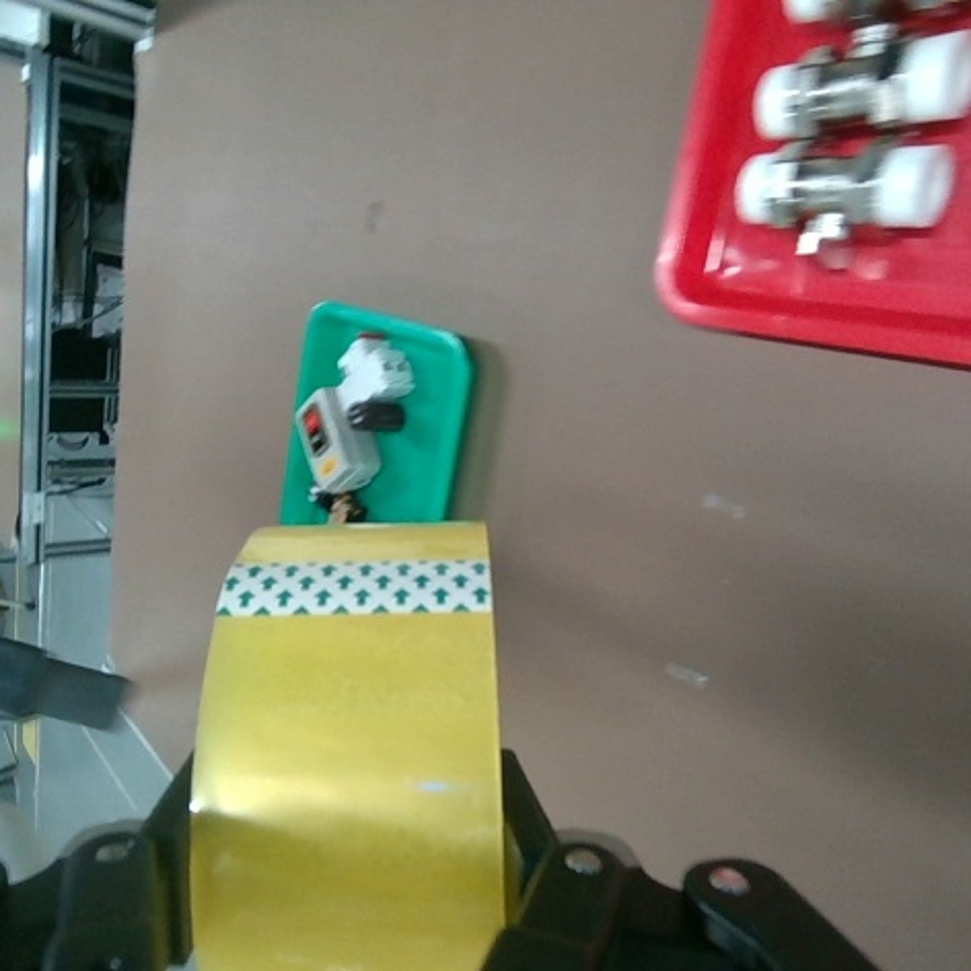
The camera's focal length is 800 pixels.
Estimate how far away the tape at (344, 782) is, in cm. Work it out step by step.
Actual size ≈ 4.3 cm
Edges: (196, 756), (498, 756)
Size in the image = 498 − 196 = 302 px
Distance = focal length × actual size ÷ size in the image = 800 × 4.3 ÷ 302 = 11.4 cm
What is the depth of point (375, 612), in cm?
12.2
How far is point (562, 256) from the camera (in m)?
0.647
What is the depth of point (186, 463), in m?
1.221
